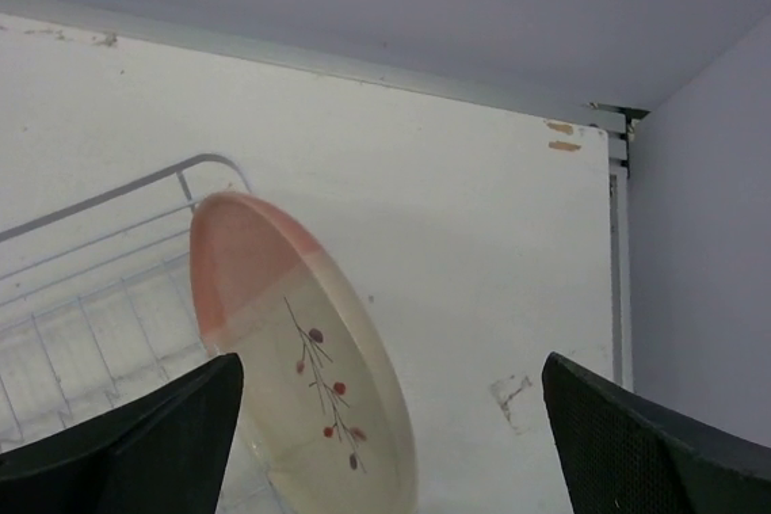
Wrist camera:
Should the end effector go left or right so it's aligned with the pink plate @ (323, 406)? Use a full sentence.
To line up with the pink plate, the gripper must shift left.
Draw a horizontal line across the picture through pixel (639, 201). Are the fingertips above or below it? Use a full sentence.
In the picture, the fingertips are below pixel (639, 201).
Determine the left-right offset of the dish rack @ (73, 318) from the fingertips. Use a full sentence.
The lateral shift required before the jaws line up with the dish rack is 22.4cm to the left.
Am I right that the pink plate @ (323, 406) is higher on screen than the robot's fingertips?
No.
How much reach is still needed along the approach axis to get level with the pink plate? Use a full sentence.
For the fingertips to be even with the pink plate, the arm must advance 3.9cm.
